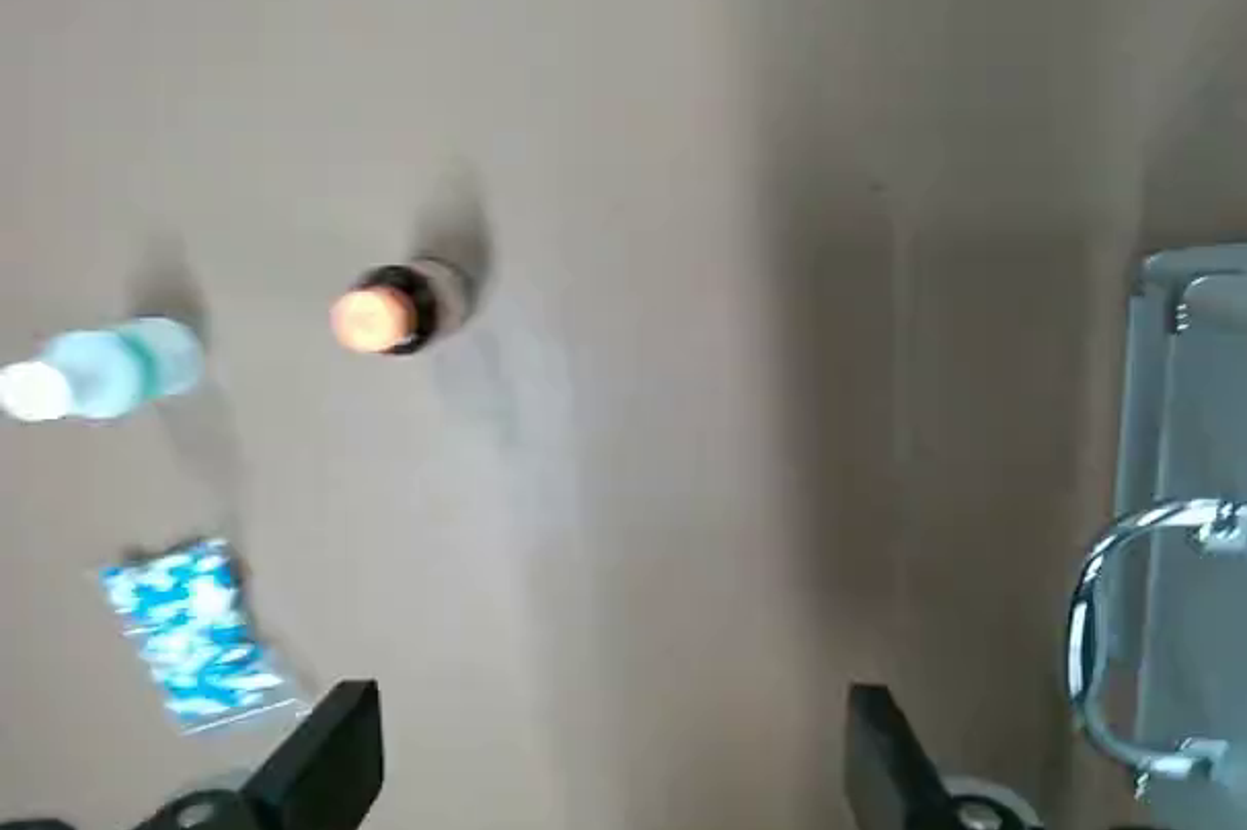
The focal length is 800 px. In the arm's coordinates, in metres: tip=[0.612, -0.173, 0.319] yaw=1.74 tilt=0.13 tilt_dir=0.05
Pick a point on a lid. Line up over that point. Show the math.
Lid: pixel (33, 387)
Spot straight below the gripper: (663, 387)
Offset right in the picture ≈ -0.301 m
Offset up in the picture ≈ 0.019 m
Picture right, in the arm's axes = (cos(yaw), sin(yaw)) = (cos(1.74), sin(1.74)) = (-0.168, 0.986)
Picture up, in the arm's axes = (-sin(yaw), cos(yaw)) = (-0.986, -0.168)
Move = offset right · picture right + offset up · picture up = -0.301 · (-0.168, 0.986) + 0.019 · (-0.986, -0.168) = (0.032, -0.300) m
Target = tip + move = (0.612, -0.173) + (0.032, -0.300) = (0.644, -0.473) m
Distance to move = √(0.032² + (-0.300)²) = 0.302 m
Lined up to begin with (within 0.02 m)? 0.302 ≥ 0.02, so no
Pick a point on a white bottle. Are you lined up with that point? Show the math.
White bottle: pixel (97, 374)
Spot straight below the gripper: (663, 387)
Offset right in the picture ≈ -0.286 m
Offset up in the picture ≈ 0.022 m
Picture right, in the arm's axes = (cos(yaw), sin(yaw)) = (cos(1.74), sin(1.74)) = (-0.168, 0.986)
Picture up, in the arm's axes = (-sin(yaw), cos(yaw)) = (-0.986, -0.168)
Move = offset right · picture right + offset up · picture up = -0.286 · (-0.168, 0.986) + 0.022 · (-0.986, -0.168) = (0.026, -0.286) m
Target = tip + move = (0.612, -0.173) + (0.026, -0.286) = (0.638, -0.459) m
Distance to move = √(0.026² + (-0.286)²) = 0.287 m
Lined up (within 0.02 m)? 0.287 ≥ 0.02, so no
